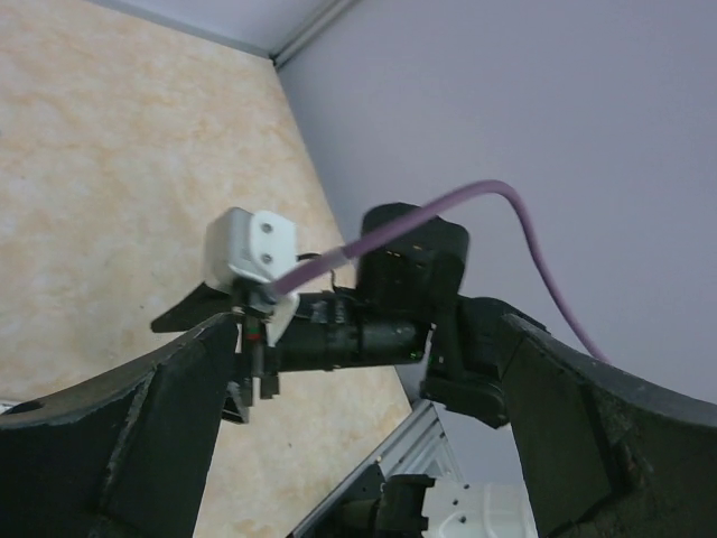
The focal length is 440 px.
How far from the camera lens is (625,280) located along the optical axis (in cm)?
62.3

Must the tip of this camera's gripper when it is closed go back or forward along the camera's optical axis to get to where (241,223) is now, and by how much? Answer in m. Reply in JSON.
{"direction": "forward", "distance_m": 0.088}

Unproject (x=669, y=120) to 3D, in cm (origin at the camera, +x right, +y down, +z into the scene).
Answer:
(40.0, -19.5, 56.7)

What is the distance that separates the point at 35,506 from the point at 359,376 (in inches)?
26.21

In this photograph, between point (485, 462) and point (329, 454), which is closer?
point (329, 454)

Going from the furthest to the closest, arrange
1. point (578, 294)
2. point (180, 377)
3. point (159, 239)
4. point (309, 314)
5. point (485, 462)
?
1. point (485, 462)
2. point (578, 294)
3. point (159, 239)
4. point (309, 314)
5. point (180, 377)

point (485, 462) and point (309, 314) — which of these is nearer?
point (309, 314)

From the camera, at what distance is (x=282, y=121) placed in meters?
0.785

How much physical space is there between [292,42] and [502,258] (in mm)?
566

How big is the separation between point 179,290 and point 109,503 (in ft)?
1.537

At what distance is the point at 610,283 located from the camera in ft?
2.082

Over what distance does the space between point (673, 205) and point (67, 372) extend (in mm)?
731

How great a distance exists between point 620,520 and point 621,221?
634 millimetres

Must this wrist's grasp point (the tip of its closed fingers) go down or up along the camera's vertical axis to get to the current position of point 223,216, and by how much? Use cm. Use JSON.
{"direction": "up", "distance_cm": 4.8}

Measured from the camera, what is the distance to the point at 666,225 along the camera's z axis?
58.7 cm

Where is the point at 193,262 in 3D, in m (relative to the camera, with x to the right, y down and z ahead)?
(-0.211, -0.008, 0.539)

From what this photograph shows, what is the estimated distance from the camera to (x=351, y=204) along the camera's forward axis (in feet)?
2.753

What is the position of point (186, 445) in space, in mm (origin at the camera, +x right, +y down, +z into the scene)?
(-44, 44, 108)

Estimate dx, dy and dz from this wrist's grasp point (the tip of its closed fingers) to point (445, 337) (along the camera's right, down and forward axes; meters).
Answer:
(0.052, 0.026, 0.139)

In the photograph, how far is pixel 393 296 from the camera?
0.280 m

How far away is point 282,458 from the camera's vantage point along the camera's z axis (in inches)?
21.34

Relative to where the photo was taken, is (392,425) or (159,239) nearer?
(159,239)

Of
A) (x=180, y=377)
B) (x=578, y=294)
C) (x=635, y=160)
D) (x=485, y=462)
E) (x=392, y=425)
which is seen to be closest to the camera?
(x=180, y=377)

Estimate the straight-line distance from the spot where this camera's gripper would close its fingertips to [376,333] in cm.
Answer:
15.9

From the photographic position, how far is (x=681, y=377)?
0.605 meters

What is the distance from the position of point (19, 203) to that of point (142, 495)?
1.452 ft

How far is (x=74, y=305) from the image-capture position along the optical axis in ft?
1.371
